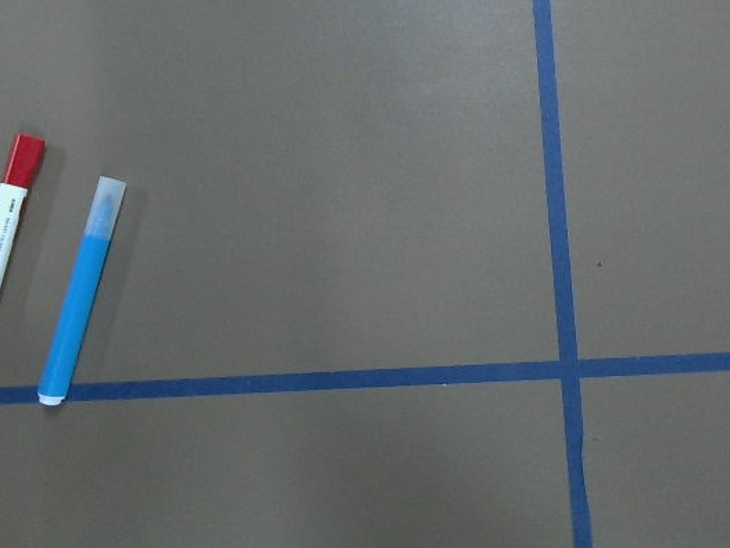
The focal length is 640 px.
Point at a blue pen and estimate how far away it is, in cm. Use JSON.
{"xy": [108, 193], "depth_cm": 37.1}
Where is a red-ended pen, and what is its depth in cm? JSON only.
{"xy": [25, 154], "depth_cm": 37.7}
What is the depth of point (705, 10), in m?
0.368
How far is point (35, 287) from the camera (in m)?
0.380
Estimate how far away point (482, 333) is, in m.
0.361
